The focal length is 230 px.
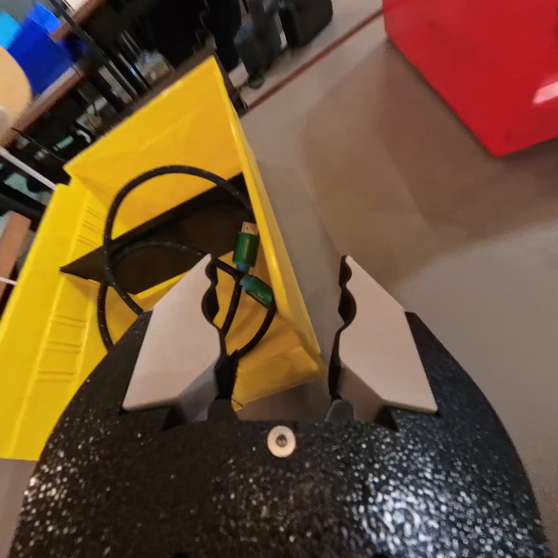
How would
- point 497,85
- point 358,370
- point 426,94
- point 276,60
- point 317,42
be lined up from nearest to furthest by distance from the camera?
point 358,370
point 497,85
point 426,94
point 317,42
point 276,60

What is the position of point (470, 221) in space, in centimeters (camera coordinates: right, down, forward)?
(14.0, -4.2, 17.0)

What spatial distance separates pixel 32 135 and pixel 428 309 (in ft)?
6.530

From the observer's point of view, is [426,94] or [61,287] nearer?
[61,287]

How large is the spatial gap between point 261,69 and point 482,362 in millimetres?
504

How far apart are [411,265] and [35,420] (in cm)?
28.4

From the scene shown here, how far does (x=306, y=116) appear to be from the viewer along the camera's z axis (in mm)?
303

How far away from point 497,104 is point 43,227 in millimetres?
379

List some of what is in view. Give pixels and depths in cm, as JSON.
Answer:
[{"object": "grey table", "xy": [392, 211], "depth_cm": 19.9}, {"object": "yellow bin", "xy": [75, 302], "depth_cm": 21.3}, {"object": "red bin", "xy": [468, 75], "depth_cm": 17.2}]

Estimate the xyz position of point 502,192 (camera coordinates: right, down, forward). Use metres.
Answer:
(0.162, -0.063, 0.170)

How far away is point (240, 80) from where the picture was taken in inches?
16.84

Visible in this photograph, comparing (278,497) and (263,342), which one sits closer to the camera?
(278,497)

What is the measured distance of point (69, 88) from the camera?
1.122 meters

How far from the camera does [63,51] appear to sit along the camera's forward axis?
1.115 metres

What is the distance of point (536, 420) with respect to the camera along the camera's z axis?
0.118 meters

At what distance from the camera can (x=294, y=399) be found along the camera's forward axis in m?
0.168

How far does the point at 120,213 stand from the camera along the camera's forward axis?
30.8 centimetres

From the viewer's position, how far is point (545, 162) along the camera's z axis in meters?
0.167
